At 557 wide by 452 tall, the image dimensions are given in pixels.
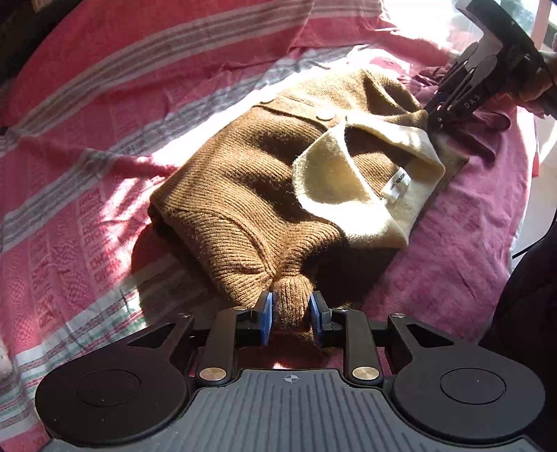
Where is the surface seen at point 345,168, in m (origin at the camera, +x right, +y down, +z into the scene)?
(0.043, -0.052, 0.191)

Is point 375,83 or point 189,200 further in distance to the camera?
point 375,83

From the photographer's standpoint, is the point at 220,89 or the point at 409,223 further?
the point at 220,89

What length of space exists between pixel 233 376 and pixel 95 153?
39.4 cm

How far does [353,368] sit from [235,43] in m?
0.558

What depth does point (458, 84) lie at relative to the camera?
0.215 meters

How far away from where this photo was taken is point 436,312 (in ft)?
0.626

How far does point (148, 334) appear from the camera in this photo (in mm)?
76

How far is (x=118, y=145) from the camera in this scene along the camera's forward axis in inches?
12.38

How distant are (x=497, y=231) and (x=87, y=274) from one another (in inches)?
18.00

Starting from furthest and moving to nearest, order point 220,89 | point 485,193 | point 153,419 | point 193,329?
point 220,89 → point 485,193 → point 193,329 → point 153,419

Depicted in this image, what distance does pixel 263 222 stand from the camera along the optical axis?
190 millimetres

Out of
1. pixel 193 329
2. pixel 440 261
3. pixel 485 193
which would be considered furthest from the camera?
pixel 485 193

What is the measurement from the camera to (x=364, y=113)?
0.799ft

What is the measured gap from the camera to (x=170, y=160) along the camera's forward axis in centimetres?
28.5

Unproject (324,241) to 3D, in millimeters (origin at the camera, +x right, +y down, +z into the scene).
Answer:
(22, 3, 164)

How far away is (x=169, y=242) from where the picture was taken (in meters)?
0.230

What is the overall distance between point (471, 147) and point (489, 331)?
0.254 m

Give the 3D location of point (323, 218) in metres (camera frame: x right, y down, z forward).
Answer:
(0.024, -0.013, 0.183)

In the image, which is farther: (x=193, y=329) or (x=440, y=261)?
(x=440, y=261)

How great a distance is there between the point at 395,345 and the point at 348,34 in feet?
2.101

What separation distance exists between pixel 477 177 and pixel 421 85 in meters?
0.183

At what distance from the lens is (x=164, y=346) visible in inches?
2.70
